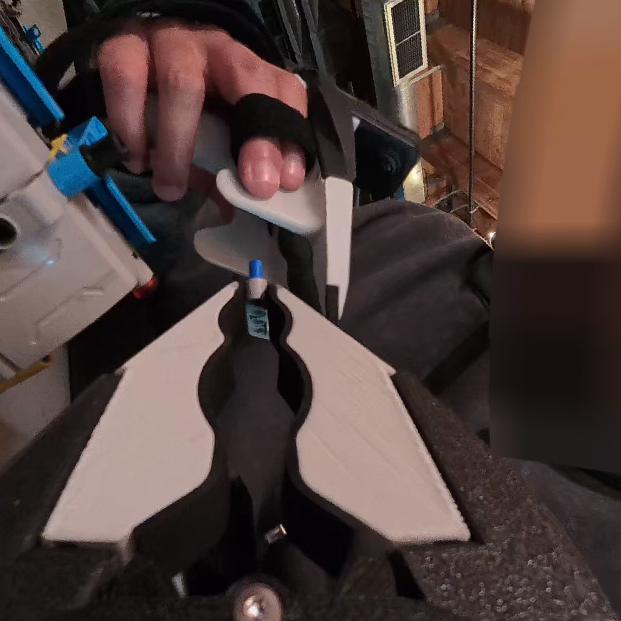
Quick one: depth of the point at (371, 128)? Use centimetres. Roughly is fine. ~28 centimetres
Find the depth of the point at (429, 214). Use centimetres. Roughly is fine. ~42 centimetres
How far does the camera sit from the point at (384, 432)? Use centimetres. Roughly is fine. ~8 centimetres
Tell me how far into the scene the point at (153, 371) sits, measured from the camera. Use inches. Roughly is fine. ~4 inches
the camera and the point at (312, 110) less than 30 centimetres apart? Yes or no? Yes
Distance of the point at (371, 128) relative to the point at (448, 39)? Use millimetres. ~4886 millimetres
